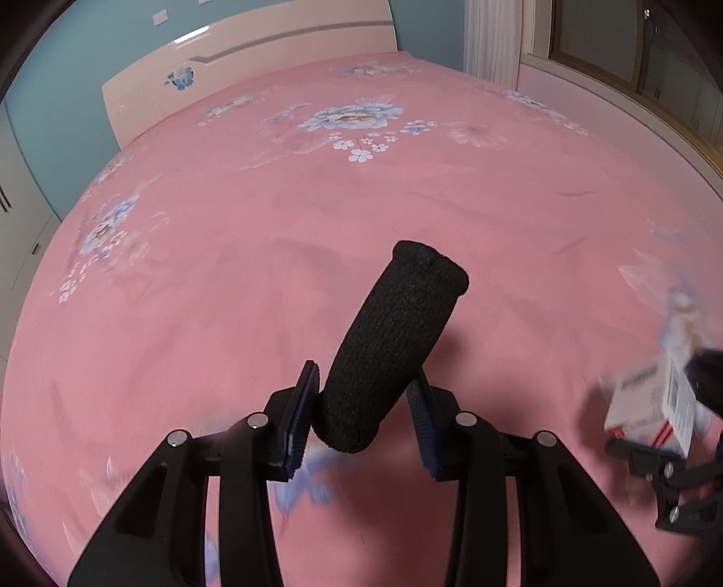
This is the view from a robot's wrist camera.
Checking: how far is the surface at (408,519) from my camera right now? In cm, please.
That's 12.8 cm.
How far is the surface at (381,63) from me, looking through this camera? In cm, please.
Close to 94.7 cm.
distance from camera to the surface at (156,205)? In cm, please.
Approximately 38.2 cm.
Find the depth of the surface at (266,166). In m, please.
It's about 0.381 m away.
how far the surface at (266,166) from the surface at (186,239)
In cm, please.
Just about 17.4 cm.
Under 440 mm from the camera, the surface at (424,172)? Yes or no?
Yes
